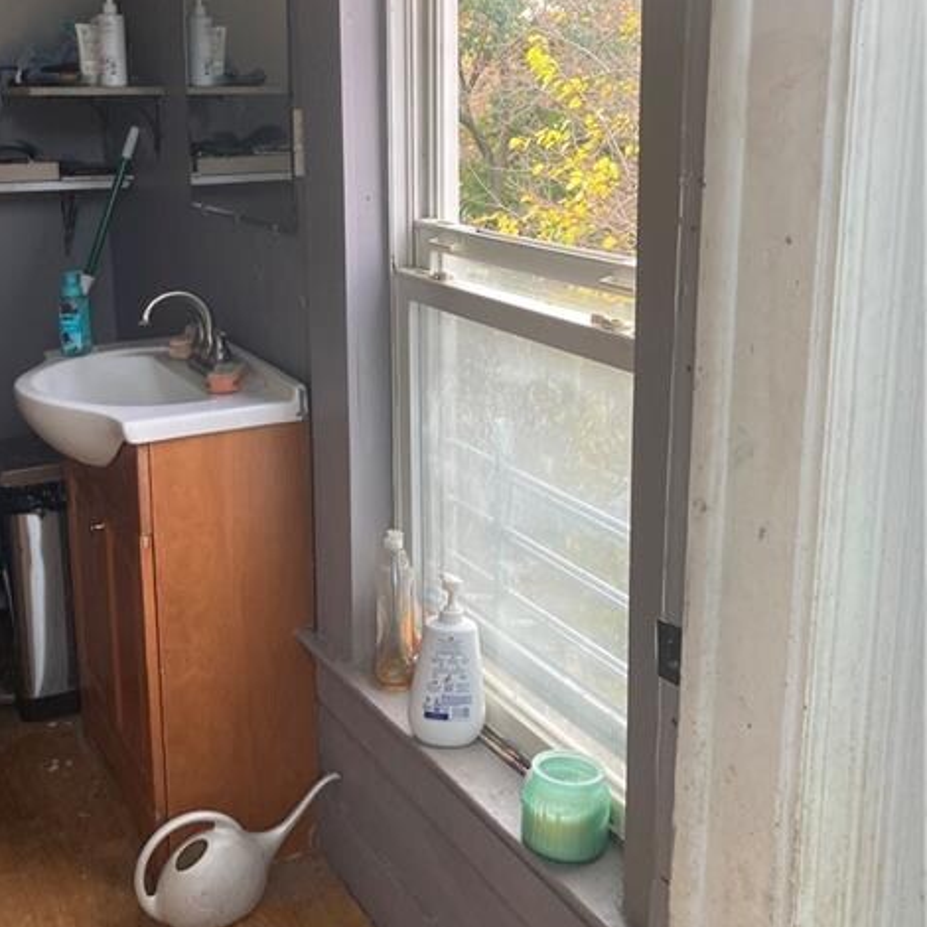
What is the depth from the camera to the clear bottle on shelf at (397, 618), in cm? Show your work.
Opposite edges: (399, 529), (396, 690)
Physical size across the view ≈ 26.1 cm
Size in the image = √((399 − 396)² + (690 − 529)²) = 161 px
Focal length ≈ 1250 px
Depth = focal length × physical size / size in the image = 1250 × 26.1 / 161 = 202.6 cm
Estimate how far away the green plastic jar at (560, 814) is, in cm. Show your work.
Opposite edges: (566, 749), (566, 865)
Physical size across the view ≈ 14.7 cm
Size in the image = 865 − 749 = 116 px
Depth = focal length × physical size / size in the image = 1250 × 14.7 / 116 = 158.4 cm
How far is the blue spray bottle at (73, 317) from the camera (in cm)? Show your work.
Opposite edges: (74, 269), (74, 356)
Physical size across the view ≈ 18.1 cm
Size in the image = 356 − 269 = 87 px
Depth = focal length × physical size / size in the image = 1250 × 18.1 / 87 = 260.1 cm
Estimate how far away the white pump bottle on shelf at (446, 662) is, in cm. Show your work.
Opposite edges: (447, 573), (446, 749)
Physical size across the view ≈ 25.8 cm
Size in the image = √((447 − 446)² + (749 − 573)²) = 176 px
Depth = focal length × physical size / size in the image = 1250 × 25.8 / 176 = 183.2 cm
